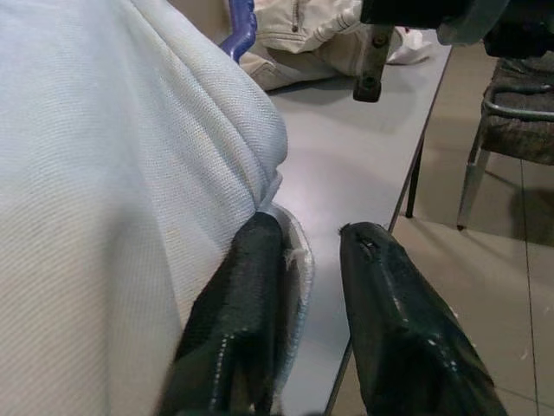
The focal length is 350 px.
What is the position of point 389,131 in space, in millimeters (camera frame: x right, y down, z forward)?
(116, -82, 380)

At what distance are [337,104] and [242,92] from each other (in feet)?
1.178

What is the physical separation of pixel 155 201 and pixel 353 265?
0.050 m

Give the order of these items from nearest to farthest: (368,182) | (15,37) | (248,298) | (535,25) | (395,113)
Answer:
(248,298) → (15,37) → (535,25) → (368,182) → (395,113)

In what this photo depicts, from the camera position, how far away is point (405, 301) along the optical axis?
0.062m

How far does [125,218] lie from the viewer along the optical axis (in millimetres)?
71

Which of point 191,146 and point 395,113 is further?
point 395,113

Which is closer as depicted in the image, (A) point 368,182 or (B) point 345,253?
(B) point 345,253

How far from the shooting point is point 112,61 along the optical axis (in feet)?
0.319

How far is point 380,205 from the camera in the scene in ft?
0.942

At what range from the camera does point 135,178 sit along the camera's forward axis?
0.082m

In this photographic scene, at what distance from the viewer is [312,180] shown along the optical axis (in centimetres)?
31.8

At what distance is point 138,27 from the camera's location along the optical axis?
0.347 feet

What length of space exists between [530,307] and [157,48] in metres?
1.125

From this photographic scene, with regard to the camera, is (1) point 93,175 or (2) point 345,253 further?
(2) point 345,253

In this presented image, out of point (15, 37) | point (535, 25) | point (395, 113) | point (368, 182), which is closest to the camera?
point (15, 37)

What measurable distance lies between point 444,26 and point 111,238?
0.129m

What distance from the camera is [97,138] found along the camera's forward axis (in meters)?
0.077

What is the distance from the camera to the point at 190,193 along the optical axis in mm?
92

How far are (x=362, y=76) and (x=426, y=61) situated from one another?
43.7 centimetres

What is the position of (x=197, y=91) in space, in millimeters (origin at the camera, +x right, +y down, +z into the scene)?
(-24, -33, 98)

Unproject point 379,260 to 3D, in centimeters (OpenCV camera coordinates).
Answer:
(2.0, 1.1, 7.2)
